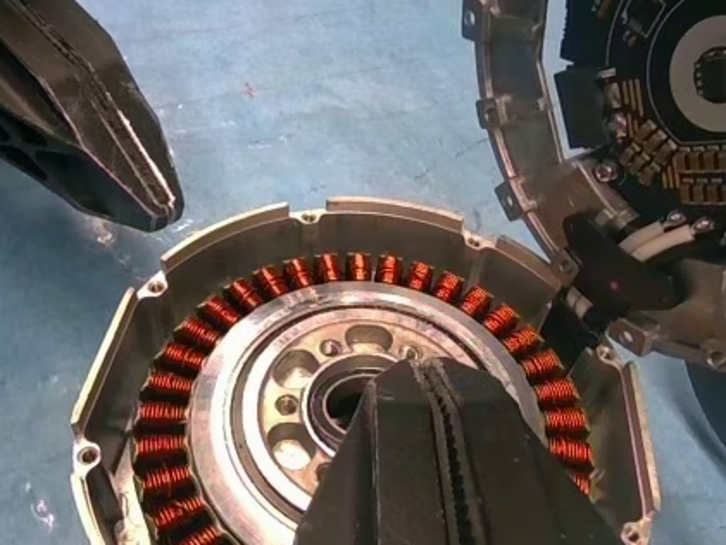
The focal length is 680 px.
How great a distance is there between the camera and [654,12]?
10.3 cm

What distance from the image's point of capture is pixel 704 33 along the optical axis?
9.8 cm

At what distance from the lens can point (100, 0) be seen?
0.241 metres

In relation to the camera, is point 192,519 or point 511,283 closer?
point 192,519

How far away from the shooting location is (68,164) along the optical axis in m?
0.130

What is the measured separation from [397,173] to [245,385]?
98mm

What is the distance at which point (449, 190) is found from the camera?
19.5 centimetres

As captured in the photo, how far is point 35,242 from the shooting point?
165mm

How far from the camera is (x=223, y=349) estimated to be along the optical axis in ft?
0.399

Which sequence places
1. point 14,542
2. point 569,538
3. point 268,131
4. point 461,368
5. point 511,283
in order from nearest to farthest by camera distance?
point 569,538, point 461,368, point 14,542, point 511,283, point 268,131

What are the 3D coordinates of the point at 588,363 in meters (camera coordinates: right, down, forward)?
(0.043, 0.017, 0.130)

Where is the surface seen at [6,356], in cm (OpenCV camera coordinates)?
(-7.7, 1.8, 14.4)

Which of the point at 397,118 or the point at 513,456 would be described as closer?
the point at 513,456

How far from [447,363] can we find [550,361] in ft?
0.140

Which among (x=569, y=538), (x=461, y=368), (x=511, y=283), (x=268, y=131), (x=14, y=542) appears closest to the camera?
(x=569, y=538)

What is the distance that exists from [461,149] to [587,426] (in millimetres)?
107

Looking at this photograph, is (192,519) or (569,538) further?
(192,519)

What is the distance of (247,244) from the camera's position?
0.137m

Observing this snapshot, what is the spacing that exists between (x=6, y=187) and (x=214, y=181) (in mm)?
54

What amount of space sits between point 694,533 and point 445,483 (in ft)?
0.317

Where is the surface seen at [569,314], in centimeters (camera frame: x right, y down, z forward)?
(4.0, 0.8, 13.2)

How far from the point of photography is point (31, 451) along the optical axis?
131 millimetres

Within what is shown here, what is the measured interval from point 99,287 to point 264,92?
0.292 ft
